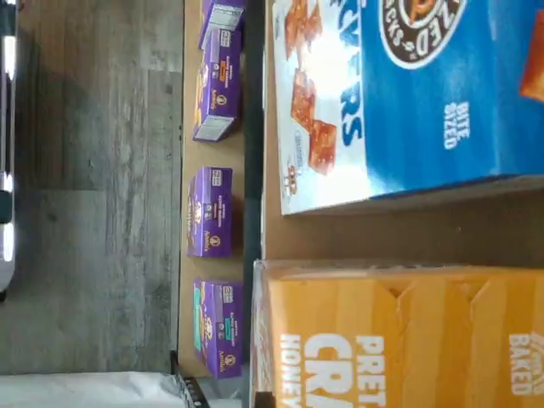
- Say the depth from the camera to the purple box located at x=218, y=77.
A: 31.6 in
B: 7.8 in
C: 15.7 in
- A
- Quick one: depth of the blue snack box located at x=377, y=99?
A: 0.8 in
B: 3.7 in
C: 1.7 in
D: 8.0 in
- D
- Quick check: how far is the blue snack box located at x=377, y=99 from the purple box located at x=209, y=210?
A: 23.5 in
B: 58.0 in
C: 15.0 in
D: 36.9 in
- A
